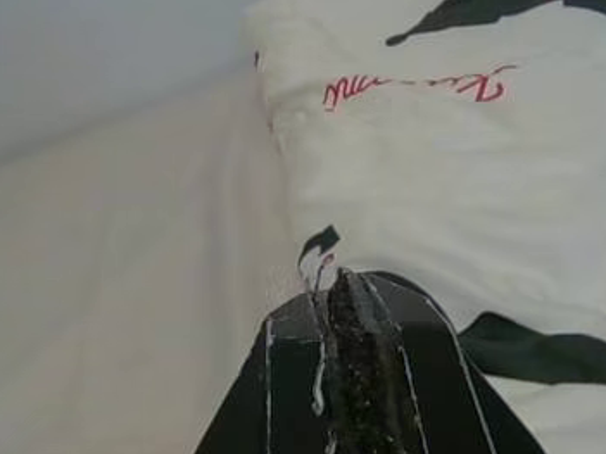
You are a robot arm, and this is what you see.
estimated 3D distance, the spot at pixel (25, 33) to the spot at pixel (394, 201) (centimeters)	59.3
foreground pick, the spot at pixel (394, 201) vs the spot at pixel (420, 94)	spot at pixel (394, 201)
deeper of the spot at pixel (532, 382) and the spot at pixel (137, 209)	spot at pixel (137, 209)
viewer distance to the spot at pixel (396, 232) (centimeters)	37.2
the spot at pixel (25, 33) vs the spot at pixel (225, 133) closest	spot at pixel (225, 133)
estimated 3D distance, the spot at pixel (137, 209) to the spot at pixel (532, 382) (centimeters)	42.9
